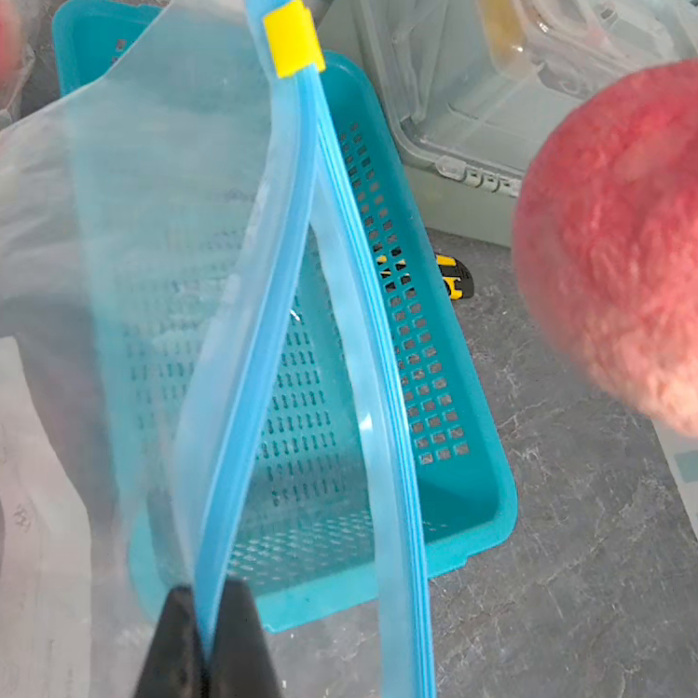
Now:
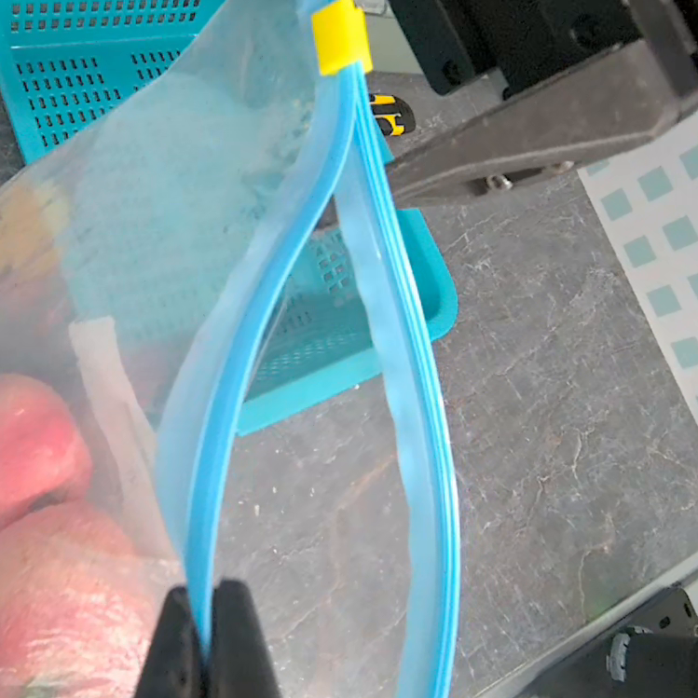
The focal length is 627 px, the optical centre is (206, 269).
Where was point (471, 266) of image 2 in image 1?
[518, 453]
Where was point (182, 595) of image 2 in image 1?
on the gripper
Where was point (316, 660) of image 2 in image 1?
out of view
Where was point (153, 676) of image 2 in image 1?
on the gripper
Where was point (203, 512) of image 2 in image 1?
moved
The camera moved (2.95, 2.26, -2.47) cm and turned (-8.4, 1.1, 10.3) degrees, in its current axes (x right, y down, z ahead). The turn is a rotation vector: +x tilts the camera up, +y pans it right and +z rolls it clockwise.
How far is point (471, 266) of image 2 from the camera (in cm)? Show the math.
In image 1: (518, 453)
Lens distortion: small, but non-square pixels can throw off triangulation
Depth by eye ≈ 61.3 cm
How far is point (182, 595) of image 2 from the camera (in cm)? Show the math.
In image 1: it moves with the camera, so can't triangulate
Depth by eye ≈ 8.9 cm
